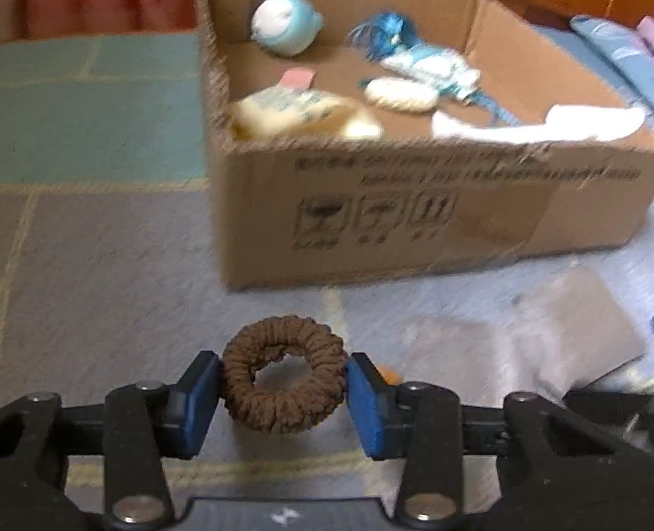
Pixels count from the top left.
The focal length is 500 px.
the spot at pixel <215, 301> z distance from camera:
8 in
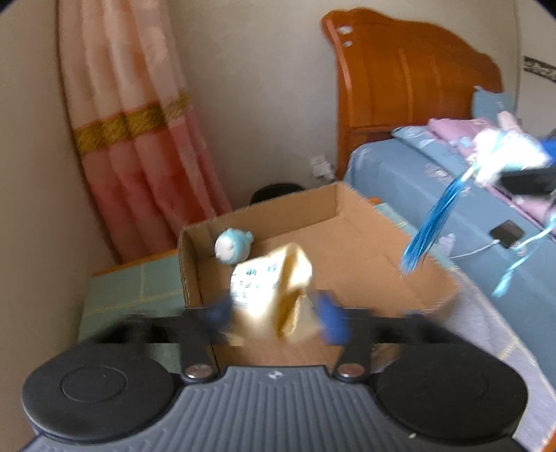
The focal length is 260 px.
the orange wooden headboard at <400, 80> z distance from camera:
36 in
